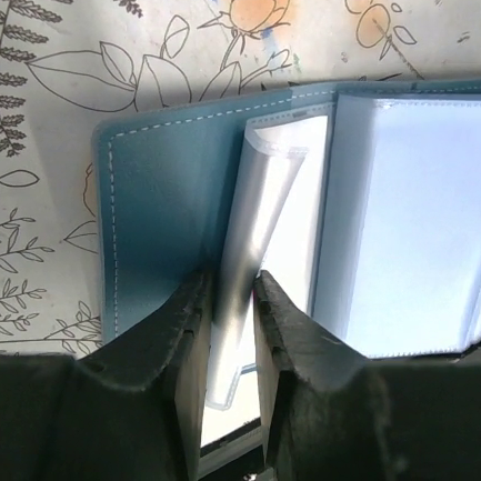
From the tips of the fingers, how far is it to the blue card holder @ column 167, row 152? 4.5 cm
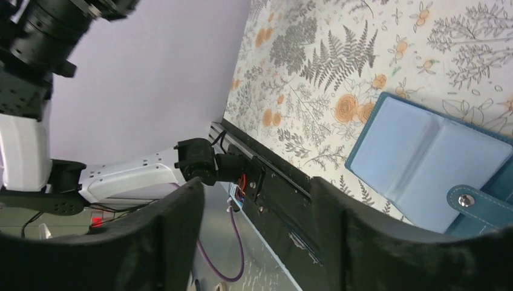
From the tips of the fingers, how far is it to the blue card holder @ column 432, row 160? 18.4 cm
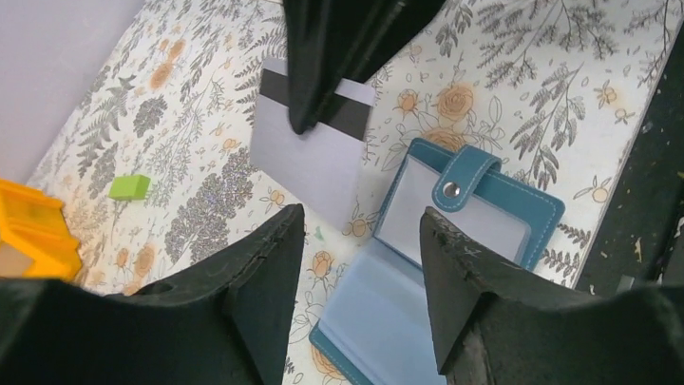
From the tips of the fingers, how far is it to the yellow bin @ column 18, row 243? 42.6 cm
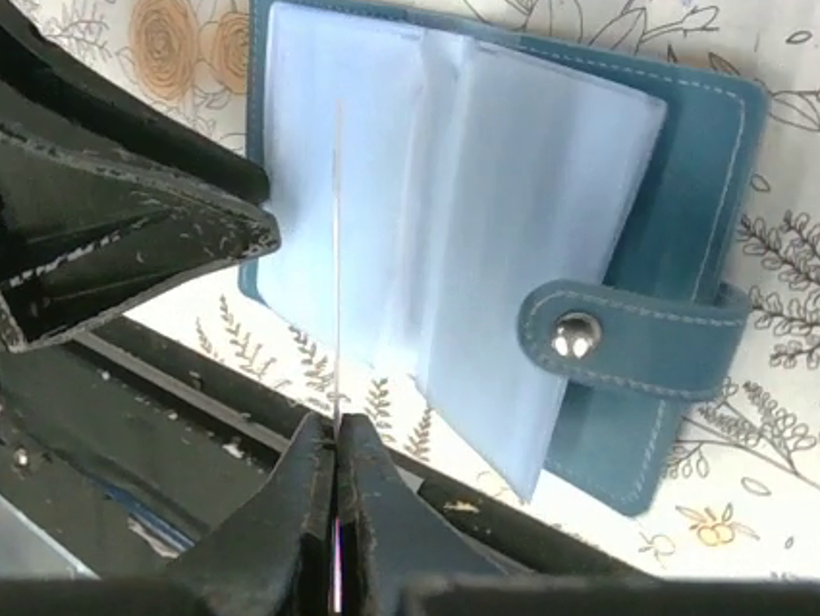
From the tips of the fingers, how far is it to the blue card holder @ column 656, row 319? 6.7 cm
